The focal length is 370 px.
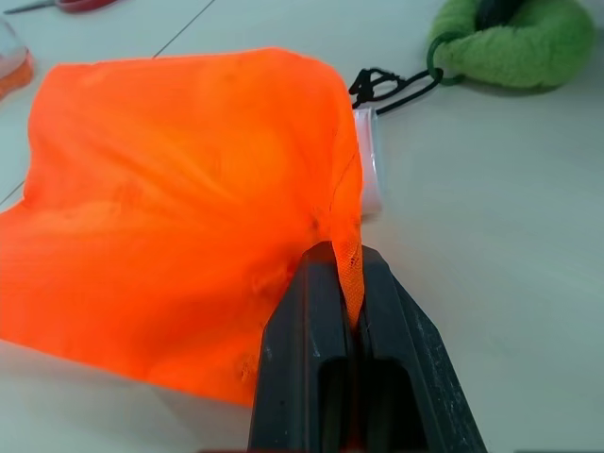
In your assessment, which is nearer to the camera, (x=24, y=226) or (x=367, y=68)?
(x=24, y=226)

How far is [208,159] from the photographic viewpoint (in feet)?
0.423

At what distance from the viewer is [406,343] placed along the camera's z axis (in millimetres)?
62

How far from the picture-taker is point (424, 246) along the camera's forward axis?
12.2 centimetres

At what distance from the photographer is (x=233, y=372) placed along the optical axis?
10.1cm

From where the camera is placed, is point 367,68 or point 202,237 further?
point 367,68

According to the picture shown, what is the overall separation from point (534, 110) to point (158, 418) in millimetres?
178

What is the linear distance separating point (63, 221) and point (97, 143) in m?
0.034

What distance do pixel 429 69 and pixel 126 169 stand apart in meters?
0.143

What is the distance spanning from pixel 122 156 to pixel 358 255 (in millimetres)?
112

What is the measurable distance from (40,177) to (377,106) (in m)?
0.153

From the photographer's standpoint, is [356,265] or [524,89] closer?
[356,265]

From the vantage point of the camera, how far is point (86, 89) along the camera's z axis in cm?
16.2

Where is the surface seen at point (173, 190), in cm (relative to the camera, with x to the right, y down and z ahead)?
(-4.5, -1.3, 13.0)

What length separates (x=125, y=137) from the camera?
0.479ft

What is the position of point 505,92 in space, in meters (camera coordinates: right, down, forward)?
(0.089, -0.060, 0.162)

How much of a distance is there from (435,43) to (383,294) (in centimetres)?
15.5

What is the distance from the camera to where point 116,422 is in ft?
0.363

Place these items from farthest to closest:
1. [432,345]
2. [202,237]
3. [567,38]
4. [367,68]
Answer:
[367,68]
[567,38]
[202,237]
[432,345]

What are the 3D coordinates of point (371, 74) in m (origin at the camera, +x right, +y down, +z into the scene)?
(0.035, -0.078, 0.188)

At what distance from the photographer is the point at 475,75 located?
166 millimetres

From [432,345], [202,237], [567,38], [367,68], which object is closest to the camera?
[432,345]

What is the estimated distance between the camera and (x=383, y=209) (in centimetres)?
12.9
